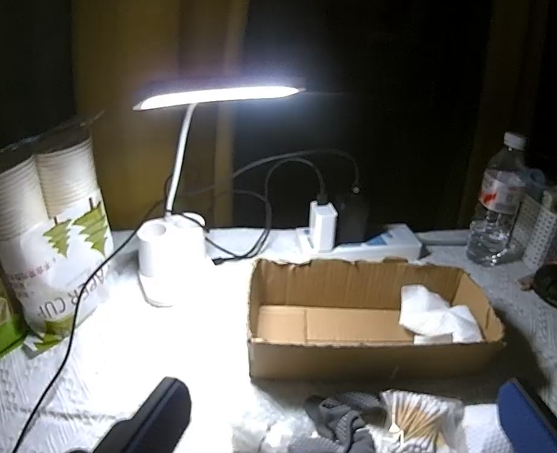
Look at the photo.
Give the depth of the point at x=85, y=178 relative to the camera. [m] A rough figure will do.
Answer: The depth is 0.37 meters.
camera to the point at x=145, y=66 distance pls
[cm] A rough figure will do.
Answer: 49 centimeters, roughly.
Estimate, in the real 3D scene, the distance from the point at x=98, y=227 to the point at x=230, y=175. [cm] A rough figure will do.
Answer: It comes to 33 centimeters.
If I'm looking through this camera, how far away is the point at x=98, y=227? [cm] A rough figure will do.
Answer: Roughly 40 centimeters.
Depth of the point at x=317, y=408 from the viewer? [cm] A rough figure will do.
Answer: It's roughly 31 centimeters from the lens.
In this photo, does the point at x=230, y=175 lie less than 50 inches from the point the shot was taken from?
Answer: Yes.
